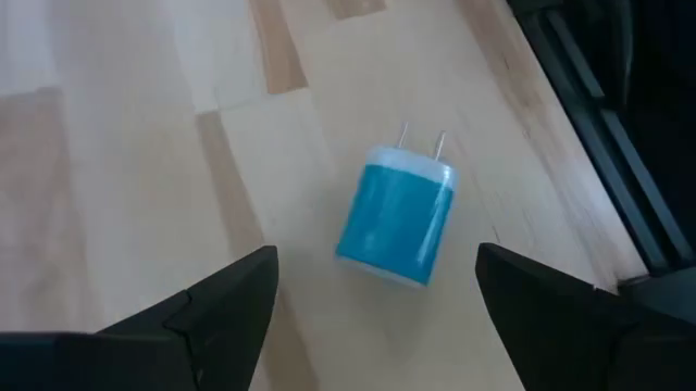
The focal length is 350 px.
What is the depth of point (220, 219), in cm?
12.1
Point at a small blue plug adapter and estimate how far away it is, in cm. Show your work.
Location: (396, 221)
Edge pixels: (380, 275), (416, 153)
Apparent size = sqrt((416 - 380)**2 + (275 - 153)**2) = 127 px
True size ~ 3.6 cm
Depth = focal length * true size / apparent size = 350 * 3.6 / 127 = 9.9 cm
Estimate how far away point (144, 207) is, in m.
0.120
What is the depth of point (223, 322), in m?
0.070
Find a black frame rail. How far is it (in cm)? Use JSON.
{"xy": [593, 129], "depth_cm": 14.6}
